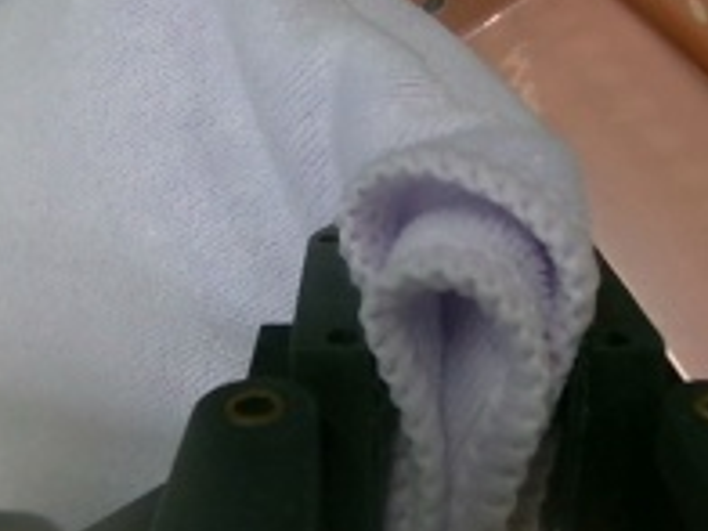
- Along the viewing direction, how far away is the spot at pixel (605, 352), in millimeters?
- About 78 mm from the camera.
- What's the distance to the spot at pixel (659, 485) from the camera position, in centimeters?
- The camera is 7.5 cm from the spot at pixel (659, 485).
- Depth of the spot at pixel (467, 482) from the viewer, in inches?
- Close to 3.3 in.
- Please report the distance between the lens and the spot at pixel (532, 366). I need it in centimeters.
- Somewhere near 7.9 cm.
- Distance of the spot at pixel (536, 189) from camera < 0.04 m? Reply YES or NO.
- NO
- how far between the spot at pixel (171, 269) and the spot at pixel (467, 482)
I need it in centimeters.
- Somewhere around 9.2 cm.
